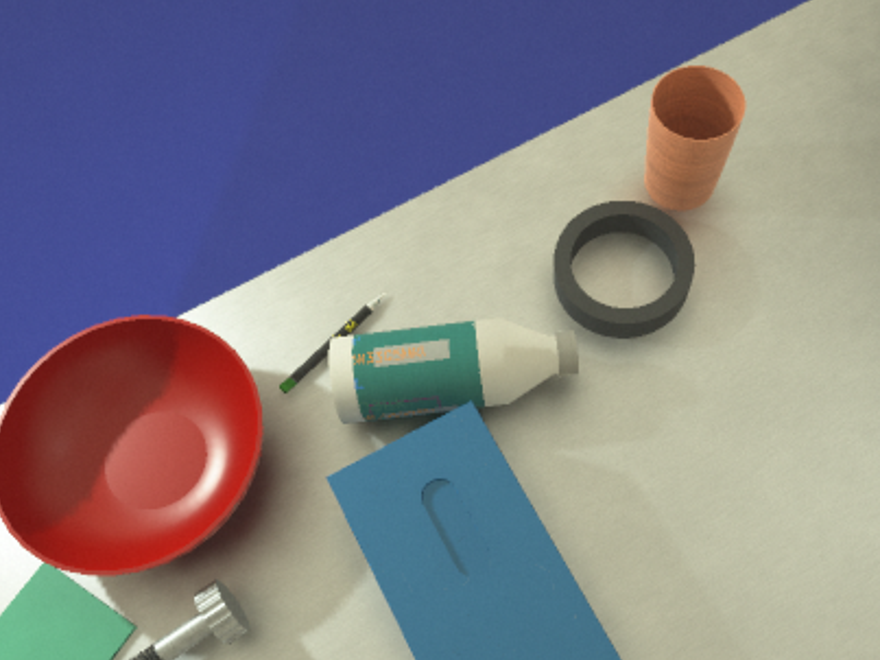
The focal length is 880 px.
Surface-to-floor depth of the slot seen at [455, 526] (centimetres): 0.4
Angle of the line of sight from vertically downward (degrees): 26
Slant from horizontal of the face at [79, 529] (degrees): 40
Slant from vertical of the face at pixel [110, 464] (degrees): 88
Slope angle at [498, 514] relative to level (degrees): 0
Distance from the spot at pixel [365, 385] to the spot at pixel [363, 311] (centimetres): 9.1
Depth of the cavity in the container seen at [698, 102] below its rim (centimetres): 8.6
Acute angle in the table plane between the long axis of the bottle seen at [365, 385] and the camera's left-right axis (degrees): 5
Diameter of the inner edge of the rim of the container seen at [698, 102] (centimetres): 6.1
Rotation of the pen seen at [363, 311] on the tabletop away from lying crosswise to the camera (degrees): 46
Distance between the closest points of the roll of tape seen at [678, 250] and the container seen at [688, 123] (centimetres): 1.7
